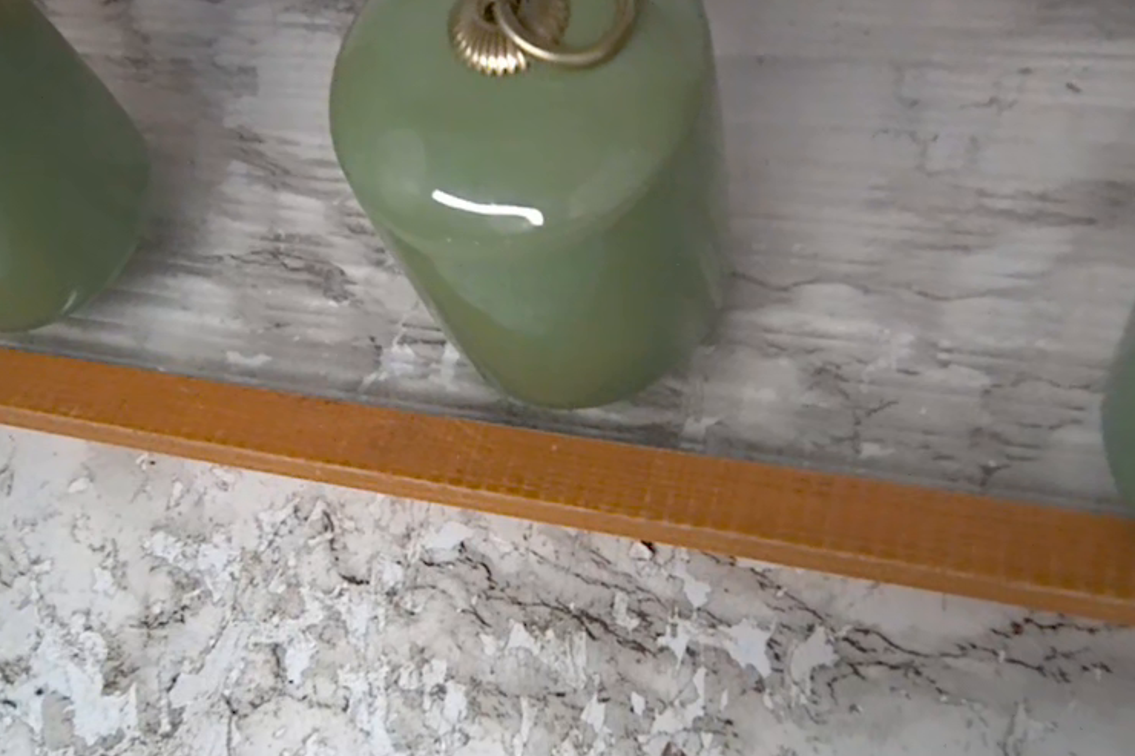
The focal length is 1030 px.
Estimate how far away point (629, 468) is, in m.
0.240
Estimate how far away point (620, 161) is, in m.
0.180
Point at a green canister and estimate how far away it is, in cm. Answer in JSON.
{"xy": [523, 71], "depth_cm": 17.9}
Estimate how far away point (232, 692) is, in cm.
26.9
